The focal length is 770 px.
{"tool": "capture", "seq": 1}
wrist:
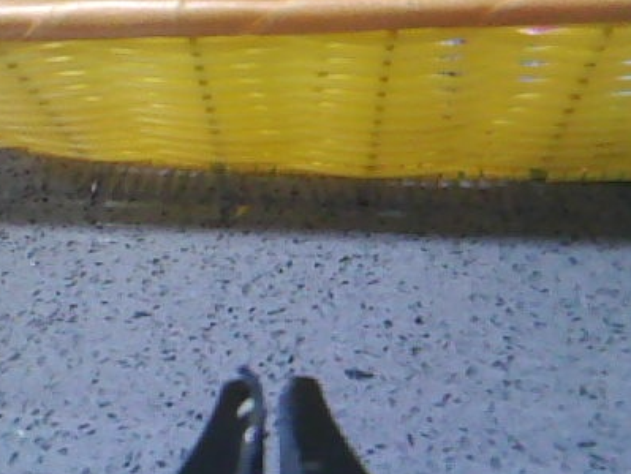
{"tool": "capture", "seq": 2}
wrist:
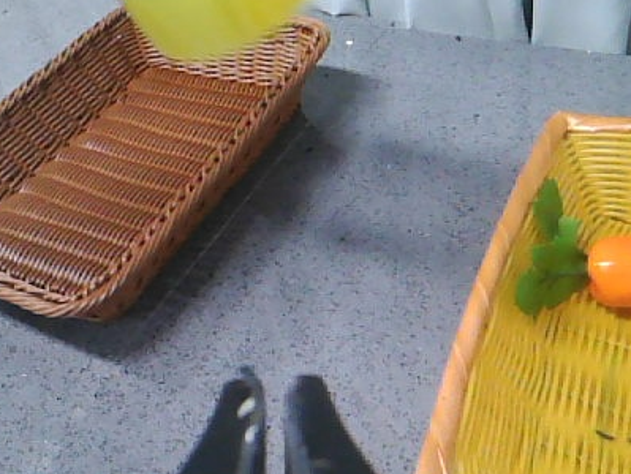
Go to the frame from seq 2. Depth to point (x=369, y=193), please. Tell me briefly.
Estimated at 23.1 inches.
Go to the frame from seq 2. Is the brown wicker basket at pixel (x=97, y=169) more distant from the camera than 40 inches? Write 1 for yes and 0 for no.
0
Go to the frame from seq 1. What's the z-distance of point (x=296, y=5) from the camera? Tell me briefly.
I'd estimate 6.3 inches.
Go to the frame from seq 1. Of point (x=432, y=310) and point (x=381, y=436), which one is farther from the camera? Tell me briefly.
Point (x=432, y=310) lies farther out.
